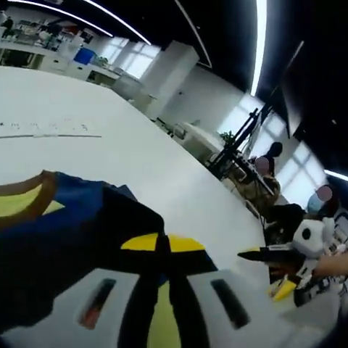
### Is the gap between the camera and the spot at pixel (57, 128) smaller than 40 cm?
yes

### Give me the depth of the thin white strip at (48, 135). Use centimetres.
20.3 cm

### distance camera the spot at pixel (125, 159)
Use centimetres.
32.4 cm

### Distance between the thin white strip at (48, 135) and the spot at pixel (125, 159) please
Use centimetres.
17.6 cm

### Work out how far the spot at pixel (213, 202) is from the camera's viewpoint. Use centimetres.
44.8 cm

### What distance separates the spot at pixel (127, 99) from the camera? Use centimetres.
219.9 cm

